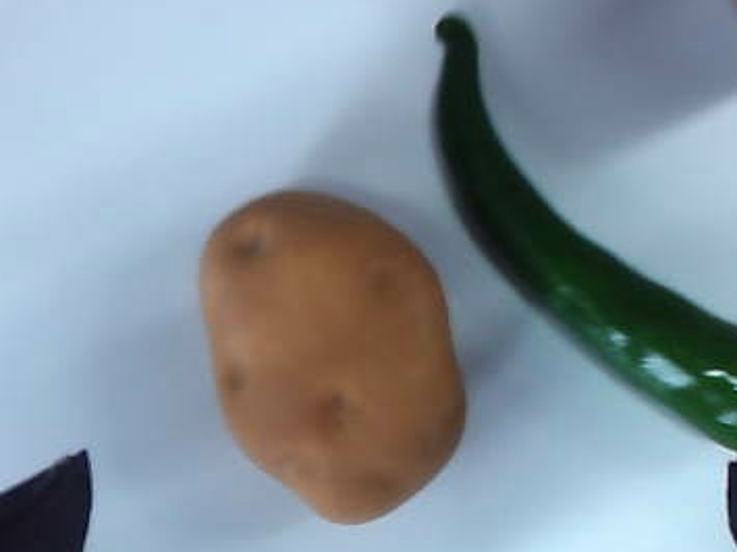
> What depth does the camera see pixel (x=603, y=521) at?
28.0 centimeters
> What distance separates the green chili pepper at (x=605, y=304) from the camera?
25.1 centimeters
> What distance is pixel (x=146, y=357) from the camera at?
28.9 centimeters
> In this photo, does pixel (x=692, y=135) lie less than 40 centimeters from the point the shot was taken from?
Yep
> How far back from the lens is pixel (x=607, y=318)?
25.0 centimeters
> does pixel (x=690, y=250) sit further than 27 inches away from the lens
Nope
